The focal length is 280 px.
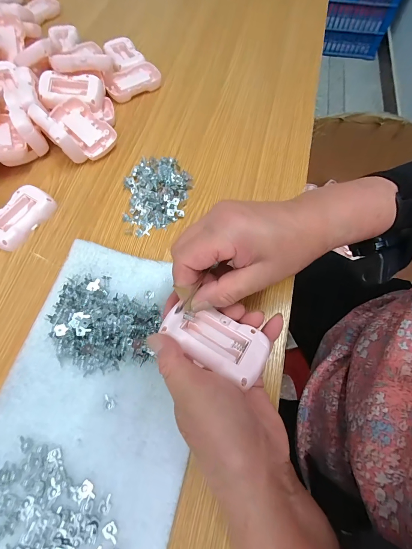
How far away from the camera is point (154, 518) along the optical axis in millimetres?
222

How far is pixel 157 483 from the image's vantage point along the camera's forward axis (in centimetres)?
23.2

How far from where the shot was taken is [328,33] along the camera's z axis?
5.131ft

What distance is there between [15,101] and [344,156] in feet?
3.241

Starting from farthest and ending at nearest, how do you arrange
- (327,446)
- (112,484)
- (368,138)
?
(368,138), (327,446), (112,484)

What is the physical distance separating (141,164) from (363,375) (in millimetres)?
370

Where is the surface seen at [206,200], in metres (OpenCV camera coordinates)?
(0.001, -0.097, 0.364)

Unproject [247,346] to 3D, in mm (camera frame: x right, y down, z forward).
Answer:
(33, 57, 217)

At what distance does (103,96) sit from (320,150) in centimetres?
79.5

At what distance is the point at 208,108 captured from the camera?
1.409 feet

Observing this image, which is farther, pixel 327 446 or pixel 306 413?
pixel 306 413

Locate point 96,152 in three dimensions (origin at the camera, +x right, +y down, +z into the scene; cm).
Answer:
(-15.4, -17.1, 38.7)

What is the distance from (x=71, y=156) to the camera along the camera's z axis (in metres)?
0.370

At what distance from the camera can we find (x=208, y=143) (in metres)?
0.401

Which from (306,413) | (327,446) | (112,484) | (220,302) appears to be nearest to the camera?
(220,302)

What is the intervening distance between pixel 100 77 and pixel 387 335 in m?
0.525

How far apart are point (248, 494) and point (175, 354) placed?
92 mm

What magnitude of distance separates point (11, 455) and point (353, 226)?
35.1 centimetres

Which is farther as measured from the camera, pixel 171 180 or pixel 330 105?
pixel 330 105

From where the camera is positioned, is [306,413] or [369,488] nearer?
[369,488]

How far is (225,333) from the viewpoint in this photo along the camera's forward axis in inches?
9.21

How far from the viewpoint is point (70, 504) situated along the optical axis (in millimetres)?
227

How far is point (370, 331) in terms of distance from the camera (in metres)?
0.302
